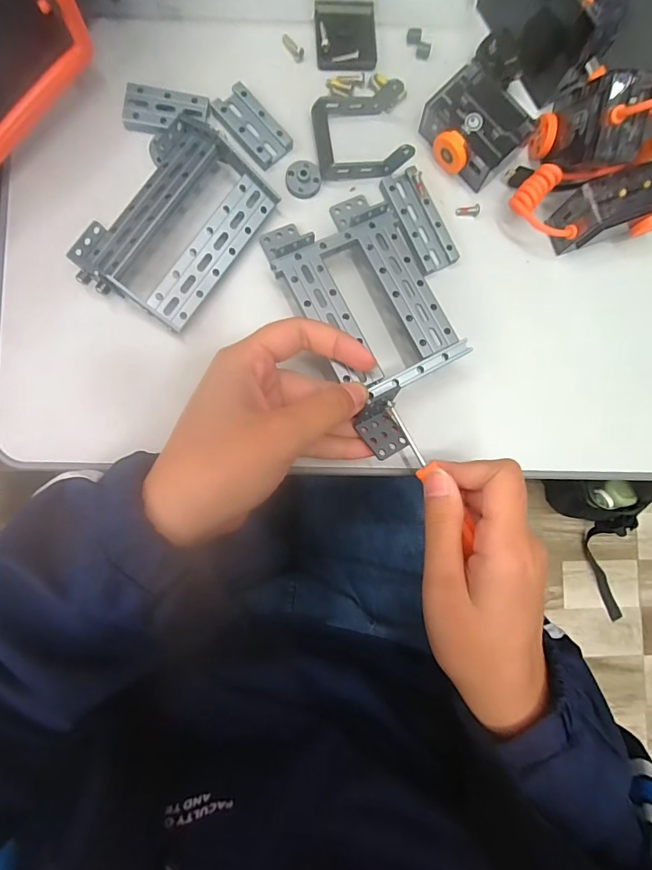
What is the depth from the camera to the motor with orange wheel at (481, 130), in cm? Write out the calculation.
Opposite edges: (439, 89), (510, 164)
Physical size across the view: about 6.3 cm
Size in the image = sqrt((510 - 439)^2 + (164 - 89)^2) = 103 px
Focal length: about 430 px
Depth = focal length * physical size / size in the image = 430 * 6.3 / 103 = 26.3 cm
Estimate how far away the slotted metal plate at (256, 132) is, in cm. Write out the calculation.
Opposite edges: (217, 99), (275, 163)
Physical size across the view: about 5.4 cm
Size in the image = sqrt((275 - 217)^2 + (163 - 99)^2) = 86 px
Depth = focal length * physical size / size in the image = 430 * 5.4 / 86 = 27.0 cm
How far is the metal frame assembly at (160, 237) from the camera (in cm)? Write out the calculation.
Opposite edges: (217, 131), (97, 291)
Physical size across the view: about 11.4 cm
Size in the image = sqrt((217 - 97)^2 + (291 - 131)^2) = 200 px
Depth = focal length * physical size / size in the image = 430 * 11.4 / 200 = 24.5 cm
